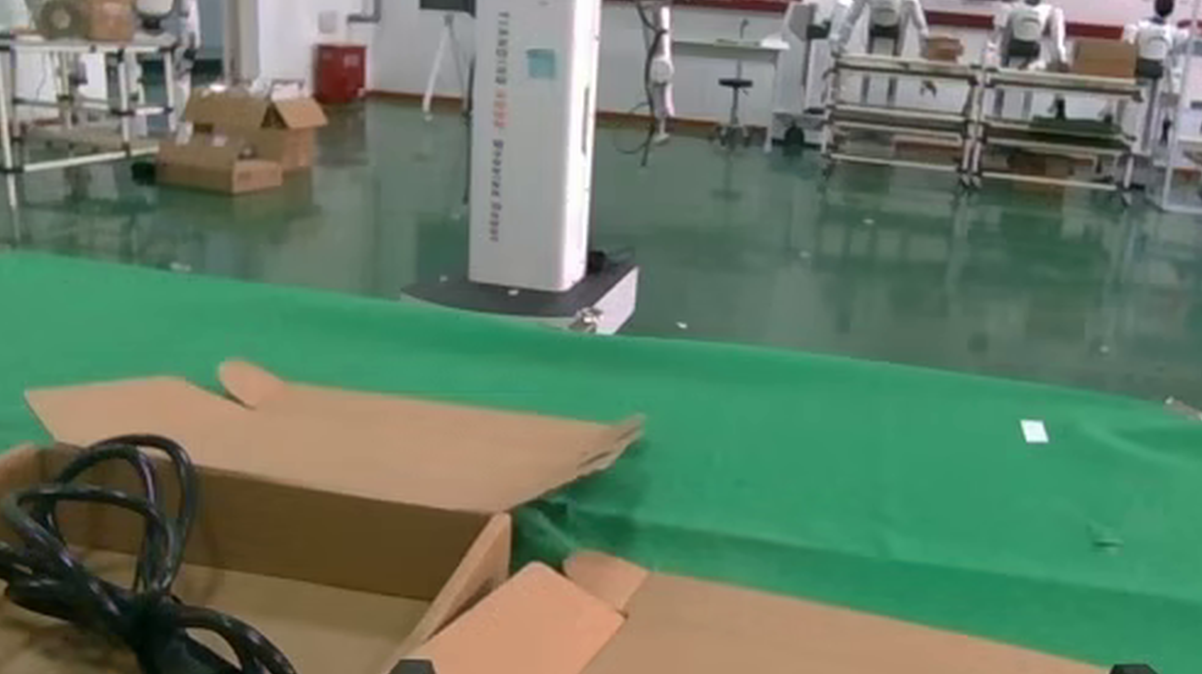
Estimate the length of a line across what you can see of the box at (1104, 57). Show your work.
True size ≈ 37.6 cm
Edges: (1074, 55), (1135, 61)
Size in pixels = √((1135 - 1074)² + (61 - 55)²) = 61 px
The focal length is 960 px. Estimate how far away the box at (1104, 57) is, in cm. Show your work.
Distance from the camera = focal length × true size / size in pixels = 960 × 37.6 / 61 = 591.7 cm
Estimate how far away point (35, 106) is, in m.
4.444
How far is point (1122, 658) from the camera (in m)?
0.448
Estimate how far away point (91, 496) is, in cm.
40.5
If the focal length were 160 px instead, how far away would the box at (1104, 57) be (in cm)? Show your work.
Distance from the camera = focal length × true size / size in pixels = 160 × 37.6 / 61 = 98.6 cm
